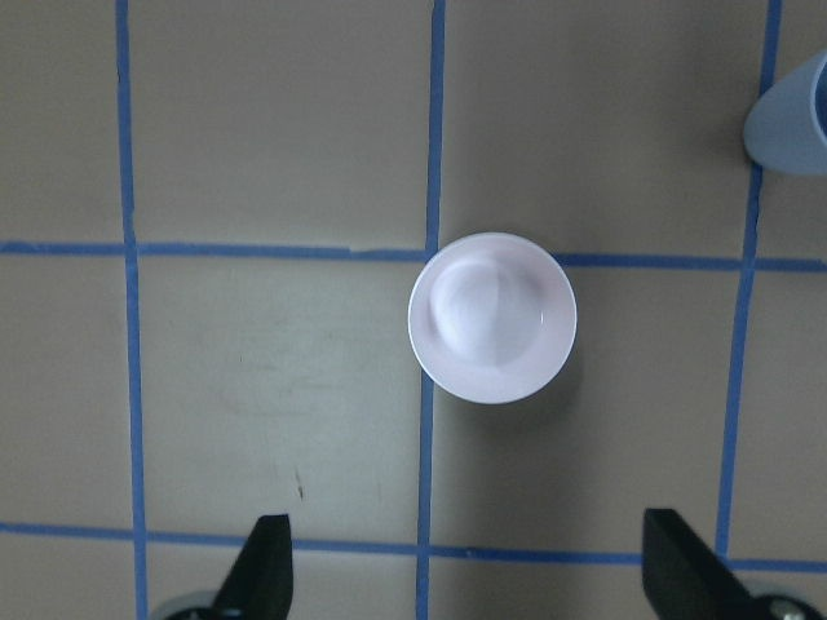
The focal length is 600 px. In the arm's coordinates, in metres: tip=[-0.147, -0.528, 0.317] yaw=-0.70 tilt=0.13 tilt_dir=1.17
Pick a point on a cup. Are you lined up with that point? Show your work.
Cup: at (785, 138)
Going straight down, the gripper lands at: (452, 390)
Error right in the image ≈ 0.227 m
Error up in the image ≈ 0.171 m
Image right, in the arm's axes = (cos(yaw), sin(yaw)) = (cos(-0.70), sin(-0.70)) = (0.765, -0.644)
Image up, in the arm's axes = (-sin(yaw), cos(yaw)) = (0.644, 0.765)
Move = error right · image right + error up · image up = 0.227 · (0.765, -0.644) + 0.171 · (0.644, 0.765) = (0.284, -0.015) m
Goal = tip + move = (-0.147, -0.528) + (0.284, -0.015) = (0.137, -0.543) m
Distance to move = √(0.284² + (-0.015)²) = 0.284 m
Lined up (within 0.02 m)? 0.284 ≥ 0.02, so no
